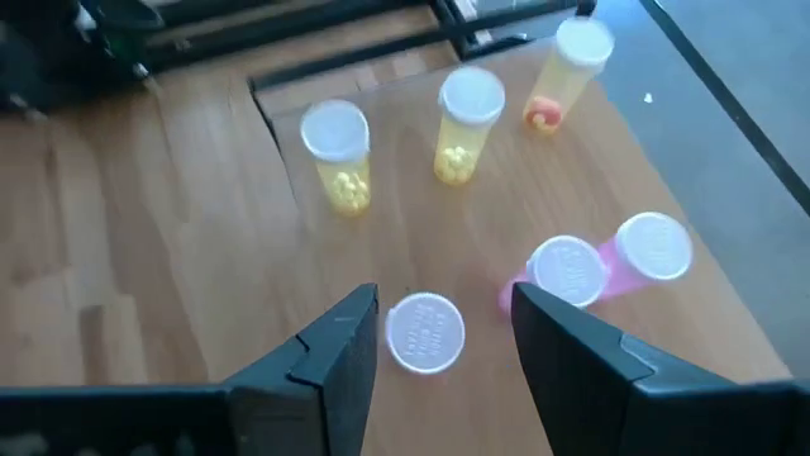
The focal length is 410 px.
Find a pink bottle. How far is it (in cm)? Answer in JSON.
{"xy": [563, 267], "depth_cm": 14.6}
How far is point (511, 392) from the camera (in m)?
0.19
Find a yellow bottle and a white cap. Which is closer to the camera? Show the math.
Yellow bottle: pixel (584, 38), depth ≈ 18.4 cm
White cap: pixel (653, 242), depth ≈ 15.1 cm
Compare the depths: 15.1 < 18.4
Closer: white cap
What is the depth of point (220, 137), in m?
0.39
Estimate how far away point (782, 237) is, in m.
1.30
